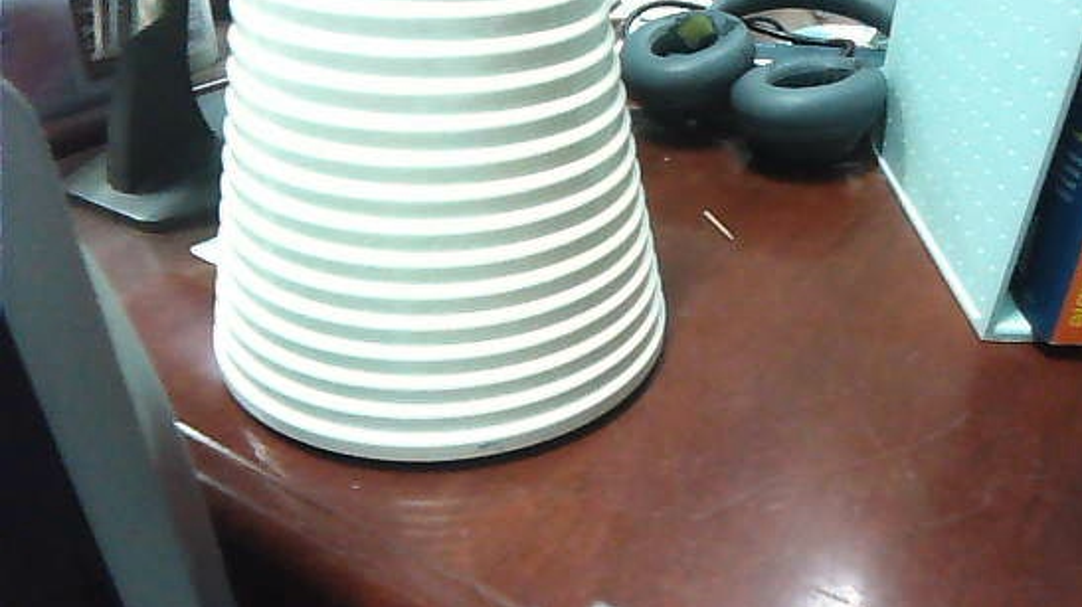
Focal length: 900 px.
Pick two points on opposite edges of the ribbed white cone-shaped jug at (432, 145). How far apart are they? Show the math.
Actual span ≈ 13.2 cm
Edge pixels: (226, 145), (633, 145)
Span in pixels = 633 − 226 = 407 px
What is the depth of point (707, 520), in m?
0.285
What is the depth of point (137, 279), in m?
0.392
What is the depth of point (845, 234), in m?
0.449
